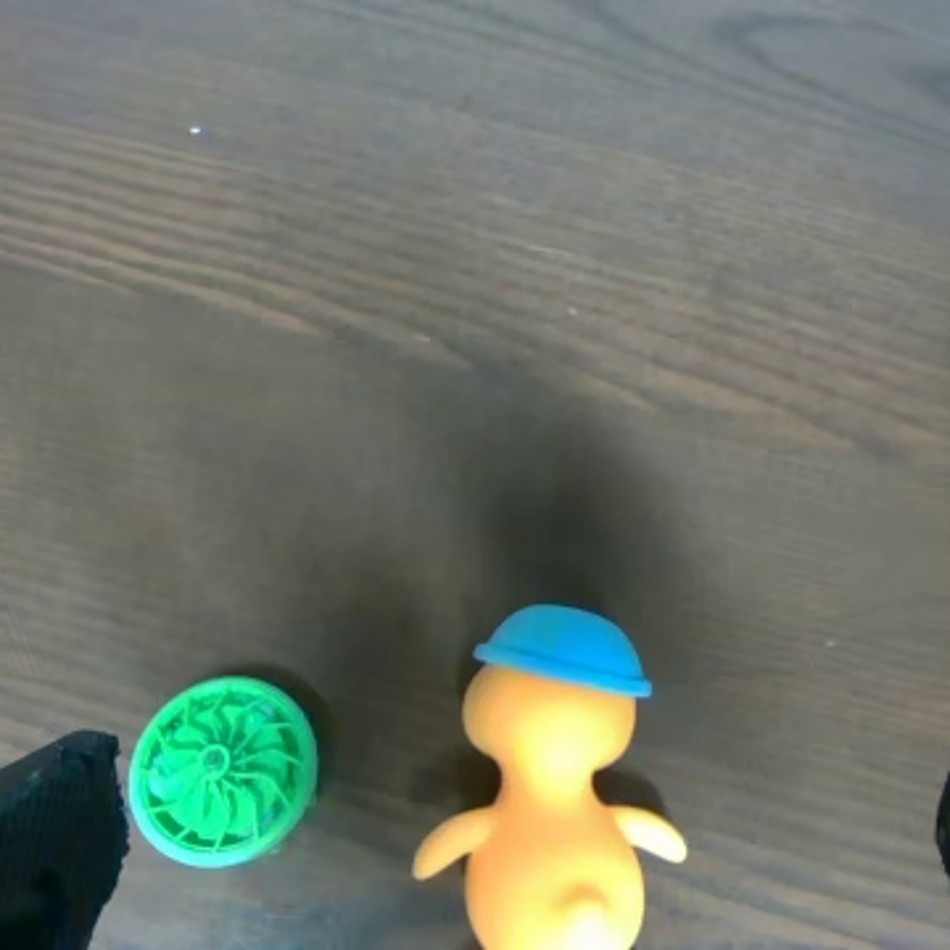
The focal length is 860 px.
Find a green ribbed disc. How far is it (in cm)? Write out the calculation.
Pixel: (222, 774)
Edges: (222, 676), (222, 866)
Apparent size = 866 − 676 = 190 px
Physical size ≈ 5.2 cm
Depth = focal length × physical size / apparent size = 860 × 5.2 / 190 = 23.5 cm
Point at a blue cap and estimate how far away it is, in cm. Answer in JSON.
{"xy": [566, 645], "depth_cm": 25.0}
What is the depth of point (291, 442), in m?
0.319
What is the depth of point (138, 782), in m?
0.241
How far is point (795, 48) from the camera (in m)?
0.458
